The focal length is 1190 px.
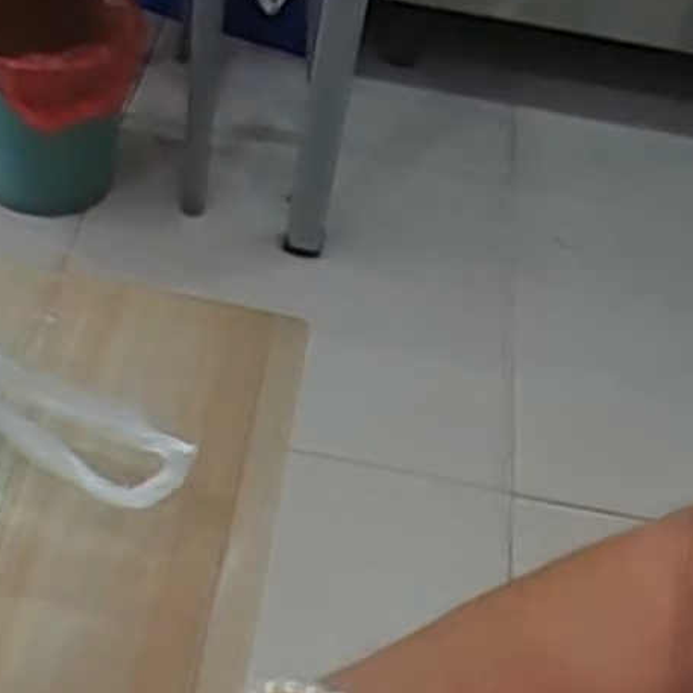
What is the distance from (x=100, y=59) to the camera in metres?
1.41

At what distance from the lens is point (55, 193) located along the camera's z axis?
1559 millimetres

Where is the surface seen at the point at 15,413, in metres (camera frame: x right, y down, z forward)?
(-0.098, 0.020, 0.342)

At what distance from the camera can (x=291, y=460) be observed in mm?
1314

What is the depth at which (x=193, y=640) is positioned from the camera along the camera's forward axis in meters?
0.34

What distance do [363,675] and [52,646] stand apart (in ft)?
0.30

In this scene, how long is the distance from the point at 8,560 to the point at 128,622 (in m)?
0.04

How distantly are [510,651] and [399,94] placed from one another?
1.66 meters

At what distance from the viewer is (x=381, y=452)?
1362 mm

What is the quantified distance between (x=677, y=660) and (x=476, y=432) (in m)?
1.07

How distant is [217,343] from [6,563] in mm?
115

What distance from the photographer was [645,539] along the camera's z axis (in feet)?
1.21

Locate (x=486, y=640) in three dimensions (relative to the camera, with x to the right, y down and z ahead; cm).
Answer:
(3.7, 8.0, 32.4)

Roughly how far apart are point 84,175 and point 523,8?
82.9cm

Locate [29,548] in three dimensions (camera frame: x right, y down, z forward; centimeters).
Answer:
(-9.6, 6.1, 35.2)

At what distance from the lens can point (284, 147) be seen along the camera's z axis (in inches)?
70.21

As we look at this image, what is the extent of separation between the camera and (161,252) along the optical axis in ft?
5.36

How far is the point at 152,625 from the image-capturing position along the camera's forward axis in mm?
343
